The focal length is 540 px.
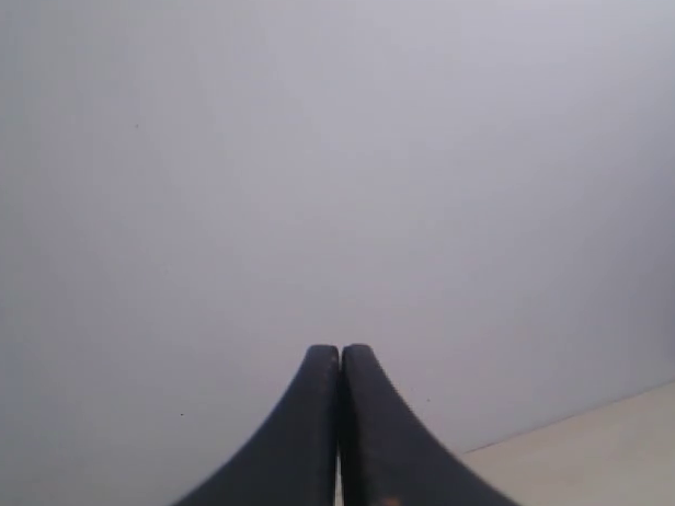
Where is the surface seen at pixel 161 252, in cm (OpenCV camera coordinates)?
(-20.3, -0.1, 62.4)

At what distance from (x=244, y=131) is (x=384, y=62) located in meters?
0.167

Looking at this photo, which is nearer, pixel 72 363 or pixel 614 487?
pixel 614 487

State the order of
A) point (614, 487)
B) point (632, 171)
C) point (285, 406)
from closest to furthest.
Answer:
point (285, 406)
point (614, 487)
point (632, 171)

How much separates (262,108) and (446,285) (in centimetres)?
29.4

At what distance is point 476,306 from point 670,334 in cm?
23.7

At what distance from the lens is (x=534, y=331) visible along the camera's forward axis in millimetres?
657

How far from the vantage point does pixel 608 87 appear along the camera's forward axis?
23.24 inches

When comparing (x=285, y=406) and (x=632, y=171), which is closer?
(x=285, y=406)

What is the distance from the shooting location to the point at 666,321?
2.160 feet

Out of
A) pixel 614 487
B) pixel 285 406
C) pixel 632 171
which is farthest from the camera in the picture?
pixel 632 171

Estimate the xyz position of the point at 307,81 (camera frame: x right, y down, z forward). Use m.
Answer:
(-0.032, -0.183, 0.571)

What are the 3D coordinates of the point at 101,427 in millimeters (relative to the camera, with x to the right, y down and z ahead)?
(-280, 207, 655)

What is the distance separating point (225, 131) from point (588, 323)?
48.0 cm

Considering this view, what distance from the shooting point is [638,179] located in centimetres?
61.9

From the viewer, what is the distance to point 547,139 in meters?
0.602

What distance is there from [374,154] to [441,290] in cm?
18.1

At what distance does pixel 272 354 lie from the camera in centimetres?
65.0

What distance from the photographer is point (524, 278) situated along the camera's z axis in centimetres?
64.5

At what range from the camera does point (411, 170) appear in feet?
1.985

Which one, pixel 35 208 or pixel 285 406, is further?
pixel 35 208

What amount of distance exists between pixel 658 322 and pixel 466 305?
0.760ft

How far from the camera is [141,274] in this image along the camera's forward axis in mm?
630
